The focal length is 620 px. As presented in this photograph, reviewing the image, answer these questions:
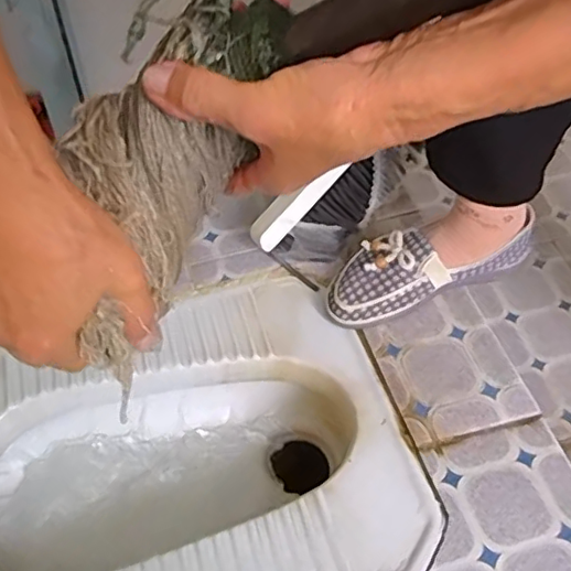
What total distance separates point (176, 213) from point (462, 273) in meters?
0.43

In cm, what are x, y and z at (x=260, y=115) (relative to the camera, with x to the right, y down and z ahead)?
(-1.2, -7.8, 29.4)

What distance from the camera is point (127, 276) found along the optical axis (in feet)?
1.00

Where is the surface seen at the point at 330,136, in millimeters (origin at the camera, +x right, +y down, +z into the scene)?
(20, -67, 290)

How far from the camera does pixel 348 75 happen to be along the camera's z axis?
29.0 cm

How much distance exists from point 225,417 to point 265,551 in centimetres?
22.0

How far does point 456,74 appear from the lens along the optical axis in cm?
27.6

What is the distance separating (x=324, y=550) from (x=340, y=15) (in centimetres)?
43.7

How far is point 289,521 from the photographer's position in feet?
1.84

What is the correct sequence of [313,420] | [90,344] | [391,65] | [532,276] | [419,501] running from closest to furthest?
1. [391,65]
2. [90,344]
3. [419,501]
4. [313,420]
5. [532,276]

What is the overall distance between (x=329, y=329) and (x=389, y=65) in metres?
0.44

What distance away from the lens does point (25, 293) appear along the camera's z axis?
27.9 centimetres

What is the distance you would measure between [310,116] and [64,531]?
55.5 cm

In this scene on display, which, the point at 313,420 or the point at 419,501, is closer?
the point at 419,501

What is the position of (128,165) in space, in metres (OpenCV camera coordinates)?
(-0.081, -0.061, 0.323)

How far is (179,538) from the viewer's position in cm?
66.2

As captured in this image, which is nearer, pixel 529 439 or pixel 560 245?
pixel 529 439

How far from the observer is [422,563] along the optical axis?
1.751ft

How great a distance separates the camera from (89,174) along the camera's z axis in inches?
12.79

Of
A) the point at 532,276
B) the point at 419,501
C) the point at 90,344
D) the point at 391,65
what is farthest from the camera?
the point at 532,276

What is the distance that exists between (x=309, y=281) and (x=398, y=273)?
0.12 m

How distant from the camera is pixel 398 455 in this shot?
59.9 cm

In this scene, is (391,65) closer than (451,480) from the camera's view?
Yes
